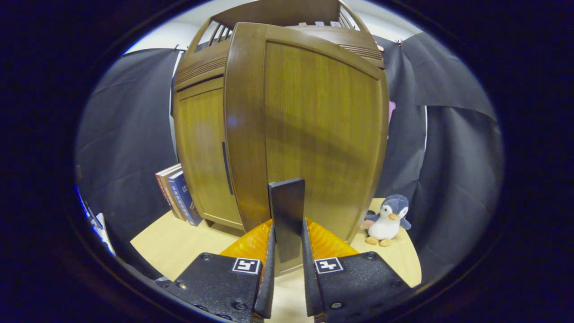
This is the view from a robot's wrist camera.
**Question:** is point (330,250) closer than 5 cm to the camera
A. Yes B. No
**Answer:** B

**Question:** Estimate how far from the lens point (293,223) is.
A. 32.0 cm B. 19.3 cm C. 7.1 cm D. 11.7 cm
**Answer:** D

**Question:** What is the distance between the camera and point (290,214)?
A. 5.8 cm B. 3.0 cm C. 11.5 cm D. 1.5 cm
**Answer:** C

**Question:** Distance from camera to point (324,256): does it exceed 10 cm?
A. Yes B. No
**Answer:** B

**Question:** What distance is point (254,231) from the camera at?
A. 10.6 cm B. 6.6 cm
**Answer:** A

